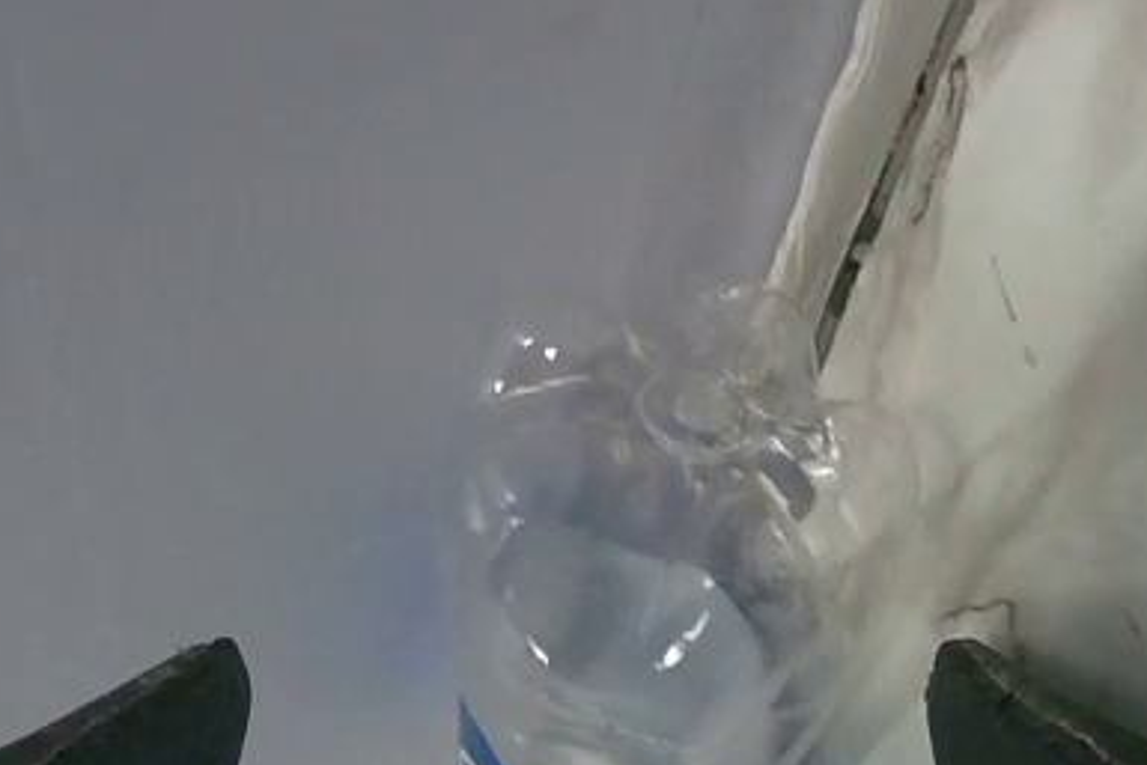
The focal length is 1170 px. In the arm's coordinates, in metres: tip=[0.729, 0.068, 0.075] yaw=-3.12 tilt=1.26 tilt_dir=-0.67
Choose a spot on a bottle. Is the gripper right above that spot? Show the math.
Bottle: at (668, 528)
Going straight down, the gripper lands at: (895, 625)
Gap right in the picture ≈ -0.027 m
Gap up in the picture ≈ 0.012 m
Picture right, in the arm's axes = (cos(yaw), sin(yaw)) = (cos(-3.12), sin(-3.12)) = (-1.000, -0.022)
Picture up, in the arm's axes = (-sin(yaw), cos(yaw)) = (0.022, -1.000)
Move = gap right × picture right + gap up × picture up = -0.027 × (-1.000, -0.022) + 0.012 × (0.022, -1.000) = (0.027, -0.011) m
New position = tip + move = (0.729, 0.068) + (0.027, -0.011) = (0.756, 0.057) m
Length of the move = √(0.027² + (-0.011)²) = 0.029 m
Lined up (within 0.02 m)? 0.029 ≥ 0.02, so no
